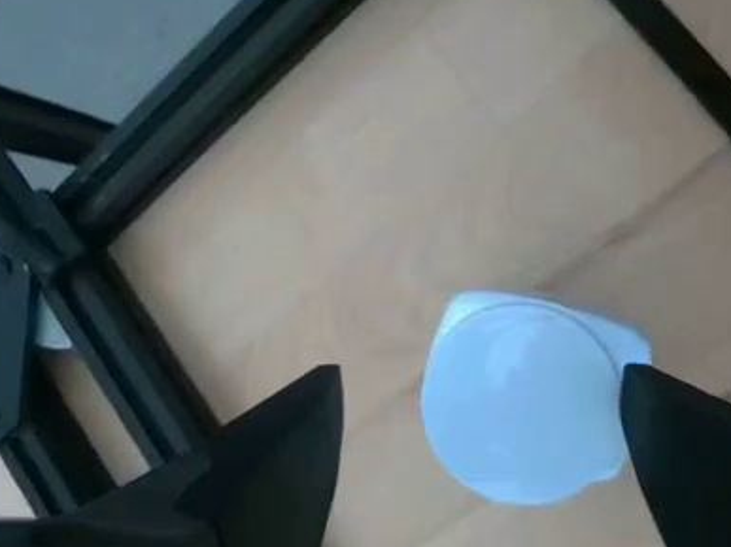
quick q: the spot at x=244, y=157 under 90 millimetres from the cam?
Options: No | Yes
No
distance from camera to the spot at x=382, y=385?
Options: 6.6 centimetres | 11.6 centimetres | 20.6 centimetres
20.6 centimetres
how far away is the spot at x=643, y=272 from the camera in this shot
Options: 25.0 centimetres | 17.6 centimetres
17.6 centimetres
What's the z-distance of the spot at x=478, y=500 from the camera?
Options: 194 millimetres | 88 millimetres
194 millimetres
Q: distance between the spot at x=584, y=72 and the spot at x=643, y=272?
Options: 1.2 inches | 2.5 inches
2.5 inches
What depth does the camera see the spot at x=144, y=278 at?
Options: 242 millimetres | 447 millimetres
242 millimetres
